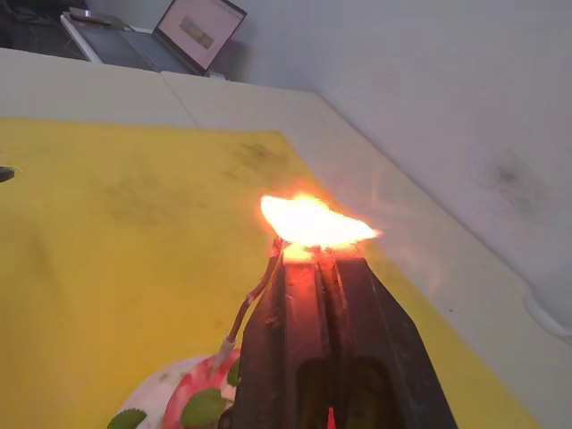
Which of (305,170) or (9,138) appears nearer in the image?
(9,138)

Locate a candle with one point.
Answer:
(239, 319)

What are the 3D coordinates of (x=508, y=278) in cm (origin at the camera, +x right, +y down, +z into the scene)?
(32.6, 9.7, 50.5)

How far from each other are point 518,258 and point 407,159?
26.7cm

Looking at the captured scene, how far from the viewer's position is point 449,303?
40.2 centimetres

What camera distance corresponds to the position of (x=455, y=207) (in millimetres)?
629

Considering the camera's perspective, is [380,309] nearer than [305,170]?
Yes

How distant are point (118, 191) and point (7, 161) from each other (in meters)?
0.09

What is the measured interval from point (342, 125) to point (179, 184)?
1.585 ft

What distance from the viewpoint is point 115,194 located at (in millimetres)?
306

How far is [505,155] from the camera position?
1.841ft

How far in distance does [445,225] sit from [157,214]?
0.45m

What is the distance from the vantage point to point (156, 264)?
26.6cm

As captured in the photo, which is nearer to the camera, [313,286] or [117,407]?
[313,286]

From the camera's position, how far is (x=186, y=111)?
50.6cm

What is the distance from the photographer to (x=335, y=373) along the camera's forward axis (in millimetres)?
62

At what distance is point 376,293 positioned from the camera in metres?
0.07

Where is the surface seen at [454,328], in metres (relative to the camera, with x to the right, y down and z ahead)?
(0.178, 0.123, 0.366)
